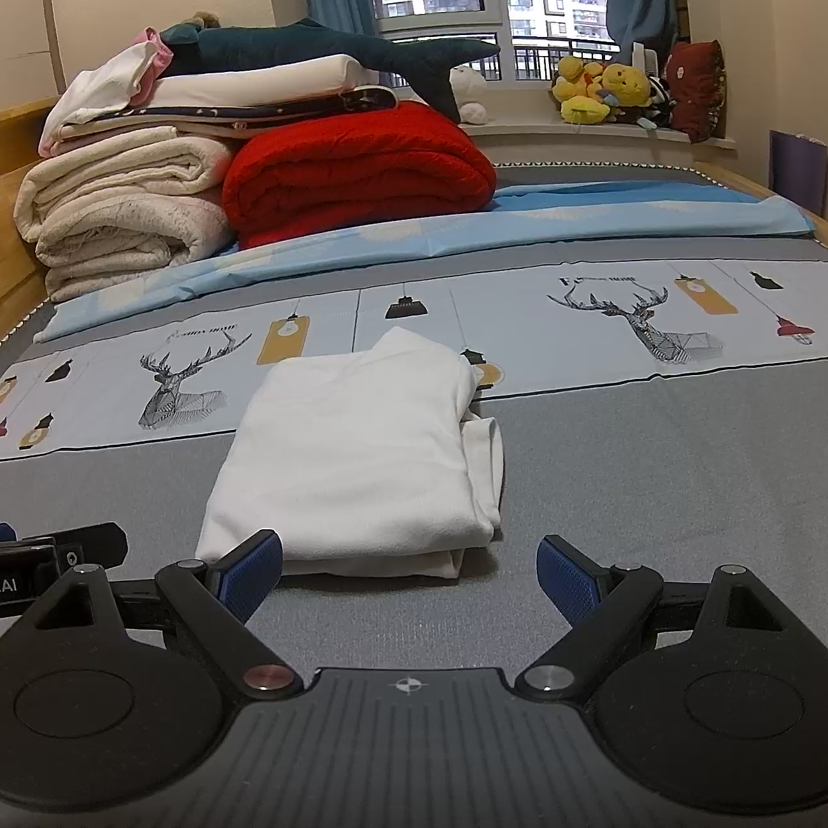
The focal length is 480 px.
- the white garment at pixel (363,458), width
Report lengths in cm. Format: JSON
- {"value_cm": 23.2}
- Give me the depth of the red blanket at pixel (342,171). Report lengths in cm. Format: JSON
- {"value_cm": 85.1}
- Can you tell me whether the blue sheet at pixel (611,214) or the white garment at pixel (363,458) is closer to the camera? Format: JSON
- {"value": "white garment"}
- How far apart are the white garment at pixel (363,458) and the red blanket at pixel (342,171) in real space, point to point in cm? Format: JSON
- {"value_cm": 73.6}
